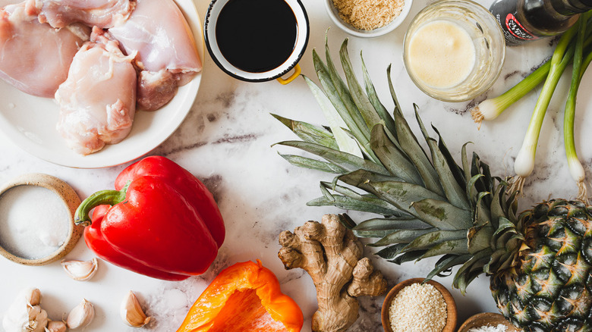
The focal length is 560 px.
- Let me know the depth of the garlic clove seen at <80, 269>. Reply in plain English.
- The camera is separated from the garlic clove seen at <80, 269> by 43.8 centimetres.
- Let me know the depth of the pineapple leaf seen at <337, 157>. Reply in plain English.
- The camera is separated from the pineapple leaf seen at <337, 157> by 34.9 centimetres.
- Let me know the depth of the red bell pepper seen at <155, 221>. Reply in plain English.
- The camera is separated from the red bell pepper seen at <155, 221> by 38.8 centimetres.
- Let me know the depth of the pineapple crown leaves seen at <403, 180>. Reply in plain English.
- The camera is separated from the pineapple crown leaves seen at <403, 180> by 35.6 centimetres.
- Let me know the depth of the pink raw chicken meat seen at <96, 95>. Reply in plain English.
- The camera is separated from the pink raw chicken meat seen at <96, 95> by 40.3 centimetres.
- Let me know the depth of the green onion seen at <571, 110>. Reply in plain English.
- The camera is separated from the green onion seen at <571, 110> by 42.0 centimetres.
